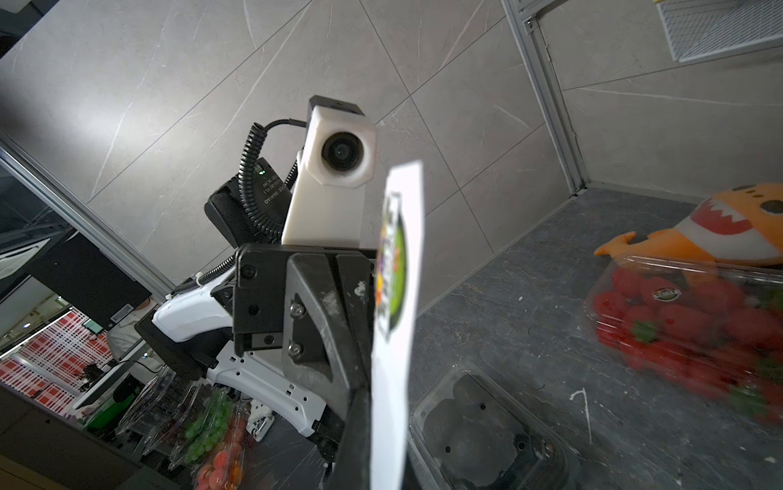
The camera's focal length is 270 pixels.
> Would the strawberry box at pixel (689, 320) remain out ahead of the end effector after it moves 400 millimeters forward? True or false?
False.
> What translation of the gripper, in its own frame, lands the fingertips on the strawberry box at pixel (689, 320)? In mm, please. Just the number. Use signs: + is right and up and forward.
[370, -132, 195]
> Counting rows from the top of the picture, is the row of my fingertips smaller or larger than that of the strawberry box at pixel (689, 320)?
Larger.
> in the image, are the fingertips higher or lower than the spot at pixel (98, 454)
Higher.
